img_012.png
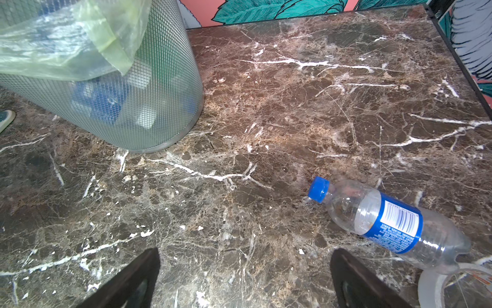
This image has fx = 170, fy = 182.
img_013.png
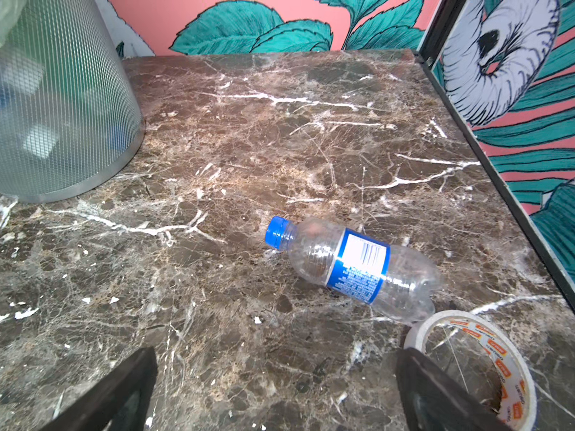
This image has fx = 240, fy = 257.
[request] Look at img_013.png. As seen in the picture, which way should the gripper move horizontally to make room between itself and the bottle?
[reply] Left.
